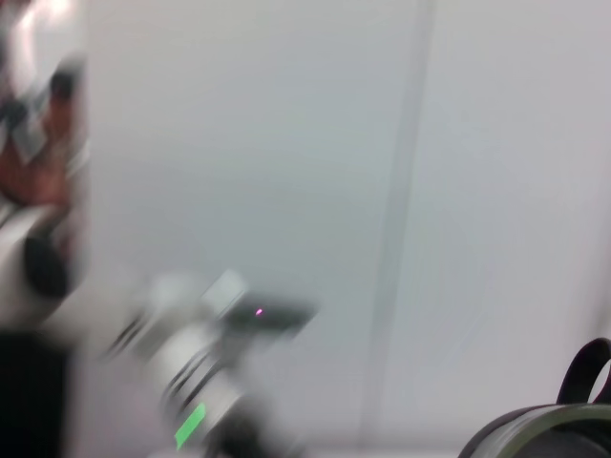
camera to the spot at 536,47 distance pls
I'd say 68.6 centimetres.
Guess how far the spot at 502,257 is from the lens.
It's 75.7 centimetres away.
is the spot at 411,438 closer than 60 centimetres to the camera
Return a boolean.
False
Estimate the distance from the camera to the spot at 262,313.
About 76.4 centimetres from the camera.
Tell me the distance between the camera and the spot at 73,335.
It's about 75.7 centimetres away.
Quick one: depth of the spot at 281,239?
Close to 74.5 centimetres.
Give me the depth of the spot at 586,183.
72.9 centimetres from the camera.
